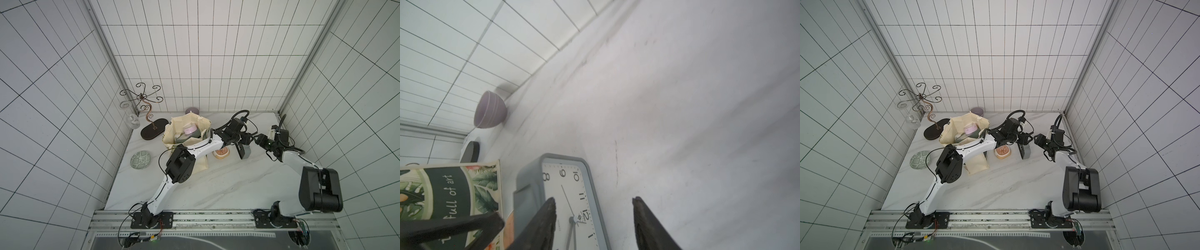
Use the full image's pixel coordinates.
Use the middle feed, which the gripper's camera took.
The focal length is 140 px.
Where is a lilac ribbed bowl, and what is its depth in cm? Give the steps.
Position in the image: (489, 110)
Opposite edges: (485, 128), (497, 95)
Apparent span = √((497 − 485)² + (128 − 95)²) = 35 px
Actual span ≈ 10.2 cm
Distance from the camera = focal length × actual span ÷ apparent span = 140 × 10.2 ÷ 35 = 40.8 cm
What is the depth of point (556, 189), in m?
0.16
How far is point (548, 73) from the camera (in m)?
0.37
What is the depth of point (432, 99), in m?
0.50
